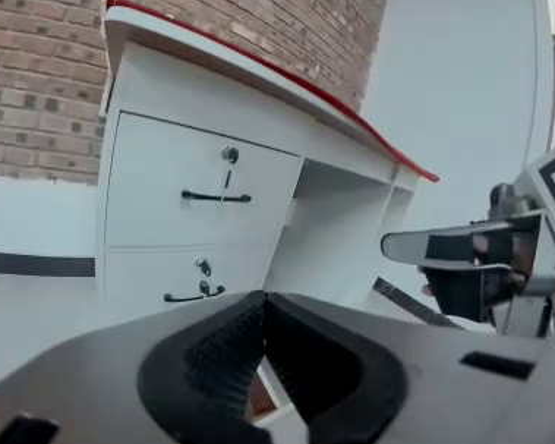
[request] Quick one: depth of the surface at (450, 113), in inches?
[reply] 38.7 inches.
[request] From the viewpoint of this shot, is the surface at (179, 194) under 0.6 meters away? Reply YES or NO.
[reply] YES.
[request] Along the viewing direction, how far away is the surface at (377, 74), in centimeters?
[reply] 125.5 centimeters.
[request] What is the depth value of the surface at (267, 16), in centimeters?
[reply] 70.5 centimeters.
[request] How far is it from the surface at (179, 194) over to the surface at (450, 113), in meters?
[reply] 1.424 meters.
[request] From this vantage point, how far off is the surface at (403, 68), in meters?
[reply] 1.123 meters.
